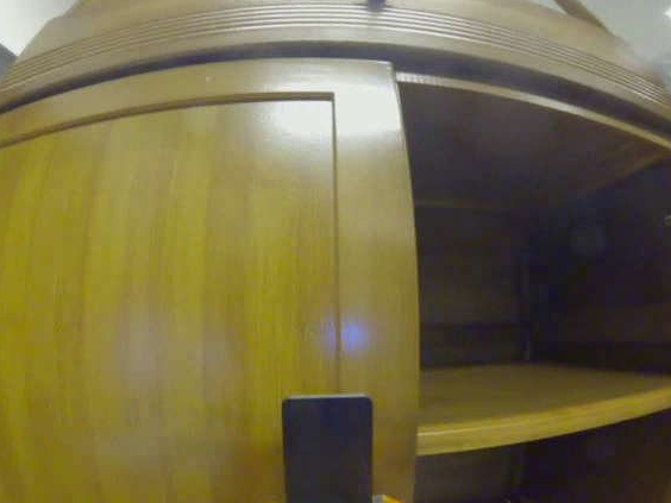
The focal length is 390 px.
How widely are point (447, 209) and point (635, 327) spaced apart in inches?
13.00

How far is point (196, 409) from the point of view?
145 millimetres

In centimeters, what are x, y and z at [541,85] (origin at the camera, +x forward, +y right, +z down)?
(22.3, 14.7, -14.4)

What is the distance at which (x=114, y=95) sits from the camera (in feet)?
0.593

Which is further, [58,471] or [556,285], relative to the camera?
[556,285]

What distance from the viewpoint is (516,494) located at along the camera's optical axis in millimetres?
463

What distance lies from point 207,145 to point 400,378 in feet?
0.509

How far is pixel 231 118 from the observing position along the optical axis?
0.182 metres

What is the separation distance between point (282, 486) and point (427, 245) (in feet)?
1.496

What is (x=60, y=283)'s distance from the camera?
0.152 metres

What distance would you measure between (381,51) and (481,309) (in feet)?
1.476

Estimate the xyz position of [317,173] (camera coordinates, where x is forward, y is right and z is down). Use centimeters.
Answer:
(17.8, -0.8, -4.3)

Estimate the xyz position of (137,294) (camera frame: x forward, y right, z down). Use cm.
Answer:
(15.5, -8.9, 1.9)

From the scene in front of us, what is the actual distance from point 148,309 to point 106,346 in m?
0.029

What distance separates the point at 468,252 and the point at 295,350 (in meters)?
0.457

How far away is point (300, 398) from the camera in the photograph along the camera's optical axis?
11.8cm

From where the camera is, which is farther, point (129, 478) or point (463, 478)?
point (463, 478)

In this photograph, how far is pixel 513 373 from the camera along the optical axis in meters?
0.378

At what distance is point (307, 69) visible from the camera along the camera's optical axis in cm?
19.6

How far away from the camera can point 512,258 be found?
0.566 m

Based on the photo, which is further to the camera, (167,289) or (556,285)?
(556,285)
